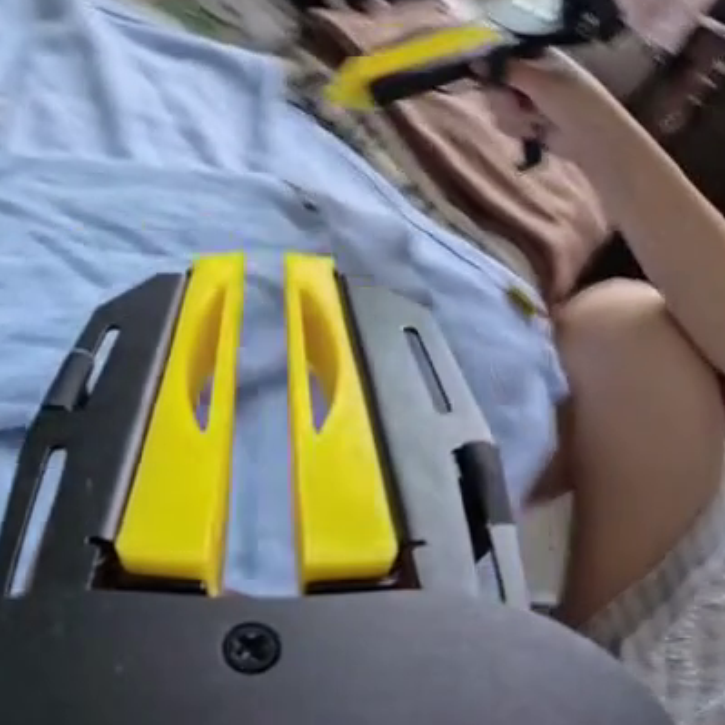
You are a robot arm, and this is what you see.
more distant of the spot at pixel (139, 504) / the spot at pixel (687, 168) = spot at pixel (687, 168)
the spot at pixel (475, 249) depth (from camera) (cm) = 49.6
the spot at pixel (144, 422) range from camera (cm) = 7.8
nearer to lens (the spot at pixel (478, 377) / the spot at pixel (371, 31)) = spot at pixel (478, 377)
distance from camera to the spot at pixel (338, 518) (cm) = 7.3
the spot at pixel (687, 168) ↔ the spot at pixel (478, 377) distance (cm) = 93.8
